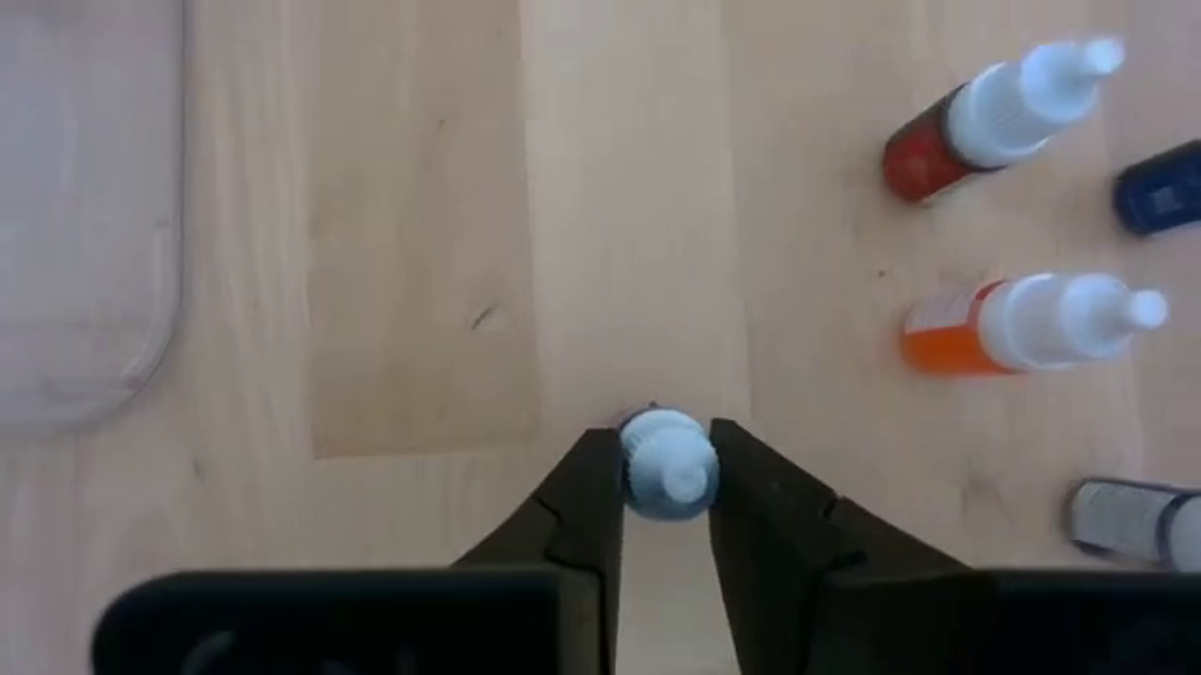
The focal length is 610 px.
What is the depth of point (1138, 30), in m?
0.148
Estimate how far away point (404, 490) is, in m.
0.123
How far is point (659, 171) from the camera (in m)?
0.135
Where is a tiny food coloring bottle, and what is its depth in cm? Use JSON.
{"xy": [668, 465], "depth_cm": 8.9}
